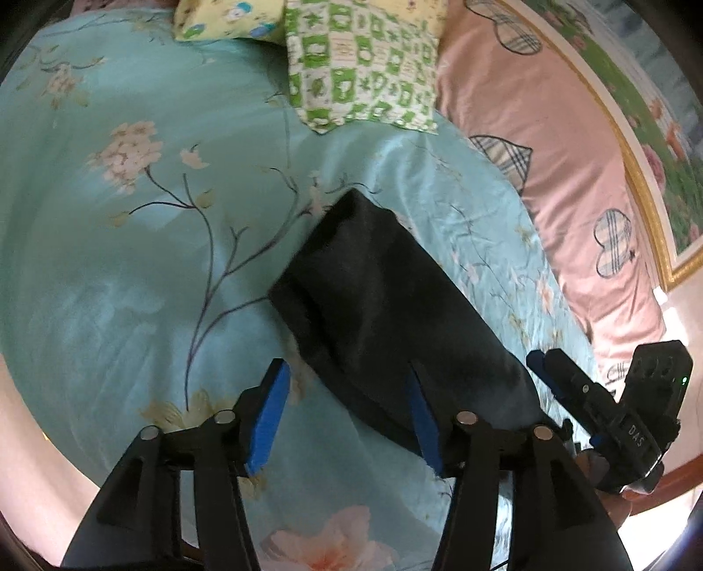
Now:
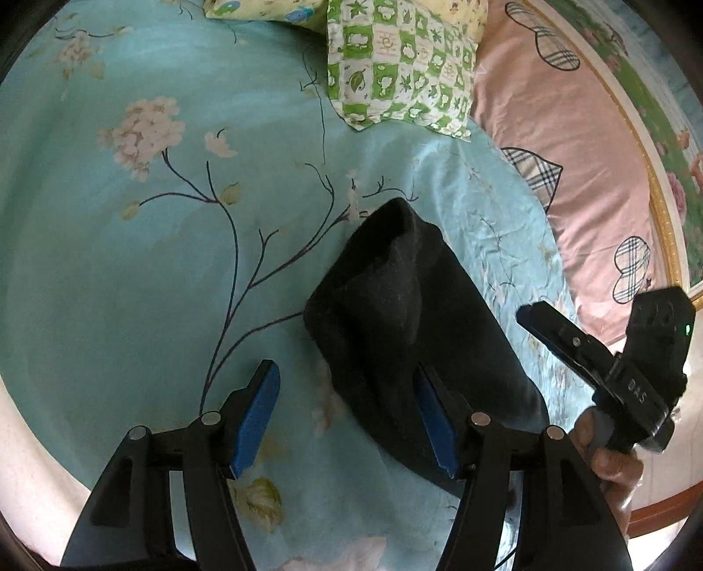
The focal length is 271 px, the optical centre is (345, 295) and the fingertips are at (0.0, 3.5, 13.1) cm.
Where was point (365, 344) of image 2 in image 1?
[326, 316]
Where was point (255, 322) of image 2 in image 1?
[229, 305]
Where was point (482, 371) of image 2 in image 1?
[455, 344]
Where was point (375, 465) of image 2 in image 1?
[349, 431]
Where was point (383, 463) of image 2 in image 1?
[356, 429]
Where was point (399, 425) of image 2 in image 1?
[366, 392]
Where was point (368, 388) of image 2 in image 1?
[333, 357]
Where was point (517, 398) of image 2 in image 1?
[496, 370]
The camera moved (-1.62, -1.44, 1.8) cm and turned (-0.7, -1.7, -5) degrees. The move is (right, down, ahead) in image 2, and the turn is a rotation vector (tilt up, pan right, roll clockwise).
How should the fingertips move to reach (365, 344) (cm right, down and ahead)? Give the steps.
Same point in image 1: (326, 316)
Lens distortion: small
With the camera's turn undone = (326, 316) rotated by (0.7, 1.7, 5) degrees = (332, 311)
Disparity in x = 332 − 365 = -33 px
Pixels from centre = 332 − 345 = -13 px
Depth = (focal length × move right − pixels from centre × move ahead) / disparity = (271 × (-1.62) − (-13) × 1.8) / (-33) = (-439.02 − (-23.4)) / (-33) = -415.62 / (-33) = 12.6 cm
Right of the camera = (x − centre x) × depth / focal length = (365 − 345) × 12.6 / 271 = 0.9 cm
Down from the camera = (y − centre y) × depth / focal length = (344 − 295) × 12.6 / 271 = 2.3 cm
Offset = (right, down, depth) − fingertips = (0.9, 2.3, 12.6) − (0.0, 3.5, 13.1) = (0.9, -1.2, -0.5) cm
Is that point where the fingertips would close? maybe
